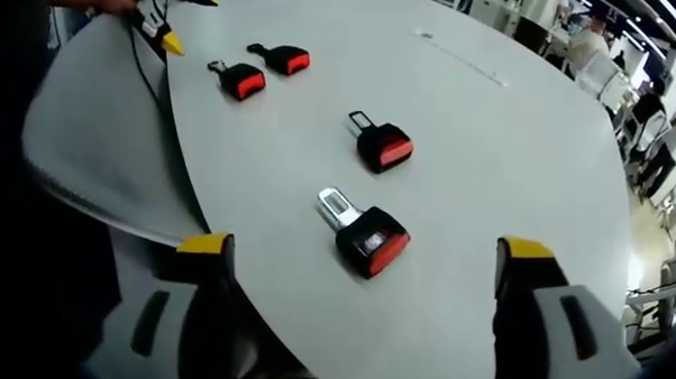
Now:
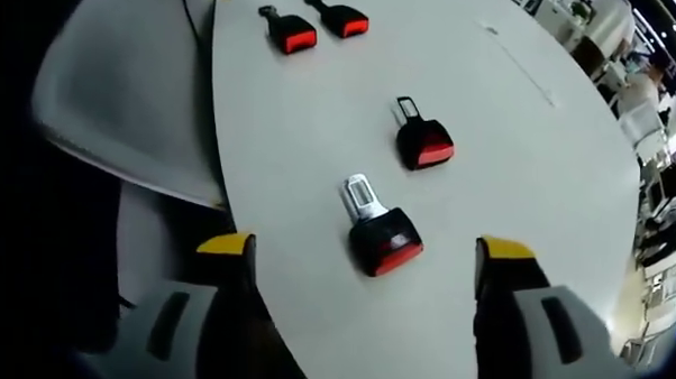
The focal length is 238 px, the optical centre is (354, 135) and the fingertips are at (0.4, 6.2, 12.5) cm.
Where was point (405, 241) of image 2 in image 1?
[391, 235]
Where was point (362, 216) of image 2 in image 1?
[342, 224]
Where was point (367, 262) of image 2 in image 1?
[360, 265]
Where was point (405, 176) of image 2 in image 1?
[373, 179]
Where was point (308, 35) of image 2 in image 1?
[256, 78]
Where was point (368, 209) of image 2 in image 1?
[346, 215]
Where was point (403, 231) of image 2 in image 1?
[386, 226]
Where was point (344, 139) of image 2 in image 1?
[308, 160]
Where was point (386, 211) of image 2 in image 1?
[364, 212]
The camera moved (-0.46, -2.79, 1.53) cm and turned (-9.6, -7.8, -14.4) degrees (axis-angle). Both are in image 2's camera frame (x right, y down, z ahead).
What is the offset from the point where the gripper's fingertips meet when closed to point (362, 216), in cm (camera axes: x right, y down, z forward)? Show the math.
In image 1: (342, 224)
Lens distortion: small
Without the rotation = (342, 224) rotated by (9.6, 7.8, 14.4) degrees = (358, 180)
Disparity in y = 180 - 216 = -36 px
Pixels from centre = 180 - 135 = 45 px
Depth = (focal length × move down - pixels from centre × move ahead) / disparity = (238 × (-2.79) - 45 × 1.53) / (-36) = (-664.02 - 68.85) / (-36) = -732.87 / (-36) = 20.4 cm
Right of the camera ≈ 0.7 cm
Down from the camera ≈ 7.2 cm
Offset = (right, down, depth) - fingertips = (0.7, 7.2, 20.4) - (0.4, 6.2, 12.5) = (0.3, 1.0, 7.9) cm
Between the fingers? no
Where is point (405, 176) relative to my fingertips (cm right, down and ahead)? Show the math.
In image 1: (373, 179)
Lens distortion: small
Without the rotation = (373, 179) rotated by (9.6, 7.8, 14.4) degrees = (399, 147)
Disparity in y = 147 - 176 = -29 px
Pixels from centre = 147 - 135 = 12 px
Depth = (focal length × move down - pixels from centre × move ahead) / disparity = (238 × (-2.79) - 12 × 1.53) / (-29) = (-664.02 - 18.36) / (-29) = -682.38 / (-29) = 23.5 cm
Right of the camera ≈ 5.2 cm
Down from the camera ≈ 4.1 cm
Offset = (right, down, depth) - fingertips = (5.2, 4.1, 23.5) - (0.4, 6.2, 12.5) = (4.8, -2.1, 11.0) cm
Between the fingers? no
